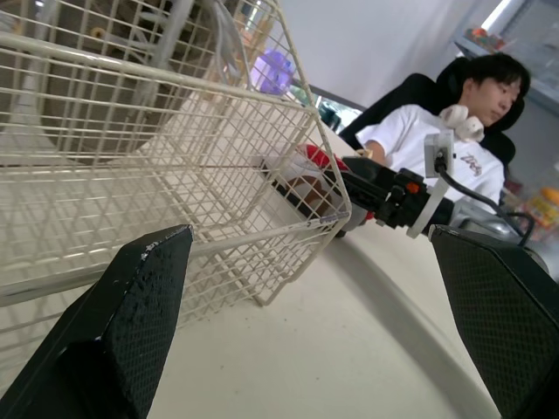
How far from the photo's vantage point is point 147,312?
0.227ft

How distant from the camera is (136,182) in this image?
27.2cm

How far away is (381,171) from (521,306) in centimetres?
30.9

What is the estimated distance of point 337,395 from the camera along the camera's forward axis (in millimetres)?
228

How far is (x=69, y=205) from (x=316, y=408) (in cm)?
20.2

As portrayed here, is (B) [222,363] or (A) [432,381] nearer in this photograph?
(B) [222,363]

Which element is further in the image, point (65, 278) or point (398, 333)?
point (398, 333)

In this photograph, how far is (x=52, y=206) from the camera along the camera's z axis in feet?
0.660

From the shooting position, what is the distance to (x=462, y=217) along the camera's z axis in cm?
35.3

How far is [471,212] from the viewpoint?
0.355 meters

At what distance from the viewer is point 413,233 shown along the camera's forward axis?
1.127ft

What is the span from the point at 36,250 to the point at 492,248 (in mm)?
208

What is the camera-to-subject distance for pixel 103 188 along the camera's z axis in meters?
0.245

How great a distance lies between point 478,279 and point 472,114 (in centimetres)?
130.6

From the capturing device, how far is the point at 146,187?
275 millimetres

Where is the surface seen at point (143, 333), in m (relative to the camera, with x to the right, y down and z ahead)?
(-0.028, 0.025, 0.068)

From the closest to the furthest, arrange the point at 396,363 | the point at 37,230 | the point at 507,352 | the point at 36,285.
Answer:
the point at 507,352 → the point at 36,285 → the point at 37,230 → the point at 396,363

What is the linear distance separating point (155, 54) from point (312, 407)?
221 millimetres

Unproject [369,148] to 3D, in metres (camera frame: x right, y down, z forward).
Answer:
(0.292, -0.206, 1.159)

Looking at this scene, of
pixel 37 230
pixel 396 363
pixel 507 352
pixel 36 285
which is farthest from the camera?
pixel 396 363

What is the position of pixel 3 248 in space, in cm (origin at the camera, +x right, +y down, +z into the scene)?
(-14.3, 2.0, 17.3)

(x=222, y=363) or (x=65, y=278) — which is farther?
(x=222, y=363)

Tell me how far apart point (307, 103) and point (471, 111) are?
118.7 centimetres
